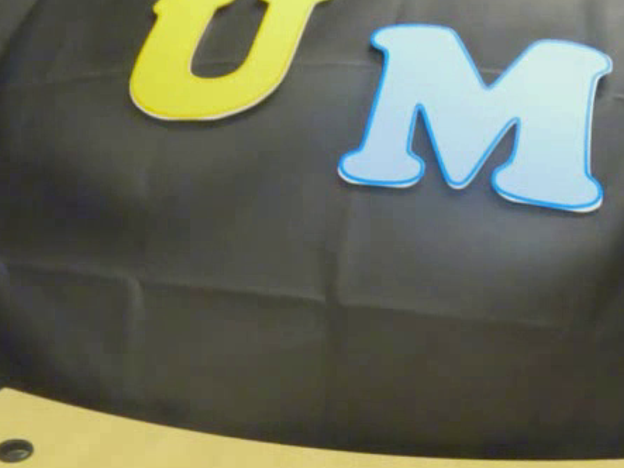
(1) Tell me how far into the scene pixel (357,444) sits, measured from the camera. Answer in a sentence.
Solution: Relative to the camera, pixel (357,444) sits at a depth of 63 cm.
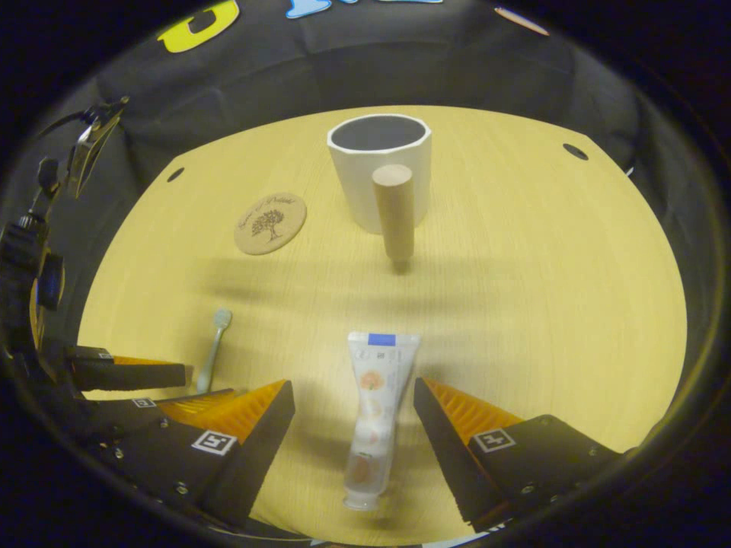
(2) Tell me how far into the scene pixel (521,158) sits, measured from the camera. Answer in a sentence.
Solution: Relative to the camera, pixel (521,158) sits at a depth of 24 cm.
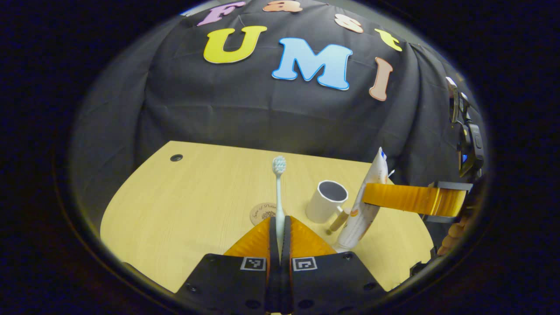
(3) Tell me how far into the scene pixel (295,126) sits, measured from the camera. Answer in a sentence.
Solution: Relative to the camera, pixel (295,126) sits at a depth of 72 cm.
